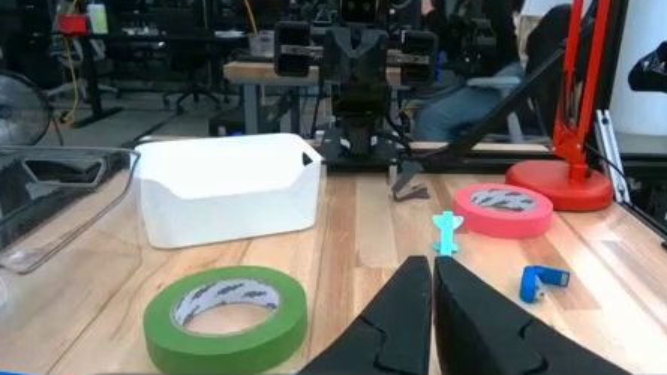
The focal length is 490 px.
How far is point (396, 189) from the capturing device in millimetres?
645

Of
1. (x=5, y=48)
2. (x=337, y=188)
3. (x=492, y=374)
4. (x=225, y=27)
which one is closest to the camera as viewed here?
(x=492, y=374)

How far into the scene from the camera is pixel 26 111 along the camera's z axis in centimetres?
347.5

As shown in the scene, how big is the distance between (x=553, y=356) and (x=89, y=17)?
4.598 metres

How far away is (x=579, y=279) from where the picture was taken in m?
0.448

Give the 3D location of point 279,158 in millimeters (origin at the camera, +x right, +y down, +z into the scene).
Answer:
(-69, -38, 651)

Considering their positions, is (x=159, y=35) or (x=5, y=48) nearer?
(x=159, y=35)

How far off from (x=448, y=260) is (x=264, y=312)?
0.333 metres

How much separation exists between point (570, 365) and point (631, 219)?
62.9cm

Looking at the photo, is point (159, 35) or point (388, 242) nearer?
point (388, 242)

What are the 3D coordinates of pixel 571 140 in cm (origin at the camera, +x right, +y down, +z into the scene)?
(32.5, -6.5, 63.1)

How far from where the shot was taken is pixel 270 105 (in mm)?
2676

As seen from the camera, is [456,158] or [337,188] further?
[456,158]

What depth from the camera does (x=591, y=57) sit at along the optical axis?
0.594 metres

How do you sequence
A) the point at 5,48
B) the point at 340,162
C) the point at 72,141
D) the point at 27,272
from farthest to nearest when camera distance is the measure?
the point at 5,48
the point at 72,141
the point at 340,162
the point at 27,272

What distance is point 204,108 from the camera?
486.5 centimetres

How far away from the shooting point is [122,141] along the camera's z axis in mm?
3773

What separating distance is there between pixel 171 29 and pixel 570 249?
4.152 metres

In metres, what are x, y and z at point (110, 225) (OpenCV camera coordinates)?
(-0.250, 0.044, 0.578)

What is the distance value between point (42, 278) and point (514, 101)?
2.042ft

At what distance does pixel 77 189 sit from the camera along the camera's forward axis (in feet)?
2.193

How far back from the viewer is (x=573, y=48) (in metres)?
0.609

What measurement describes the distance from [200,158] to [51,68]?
487.4cm
